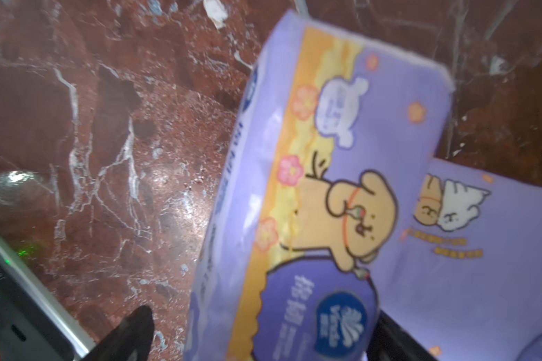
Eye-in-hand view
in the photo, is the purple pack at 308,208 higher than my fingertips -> Yes.
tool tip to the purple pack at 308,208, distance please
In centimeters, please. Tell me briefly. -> 5.7 centimeters, roughly.
